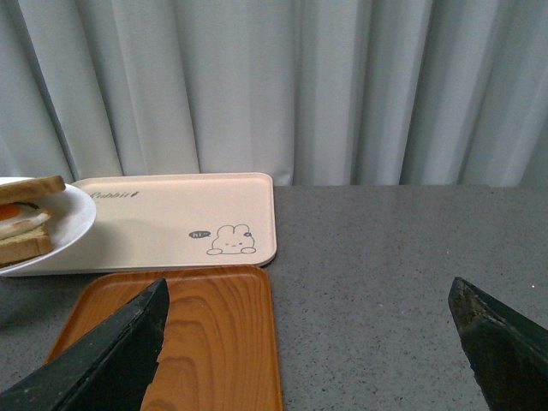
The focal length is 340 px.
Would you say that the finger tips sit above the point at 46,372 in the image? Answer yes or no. yes
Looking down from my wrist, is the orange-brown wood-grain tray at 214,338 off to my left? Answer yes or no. yes
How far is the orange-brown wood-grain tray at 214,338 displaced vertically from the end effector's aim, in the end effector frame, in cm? down by 22.1 centimeters
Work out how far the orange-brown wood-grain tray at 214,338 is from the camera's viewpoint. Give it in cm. roughly 35.0 centimeters
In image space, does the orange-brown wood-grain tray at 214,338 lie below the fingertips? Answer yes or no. yes
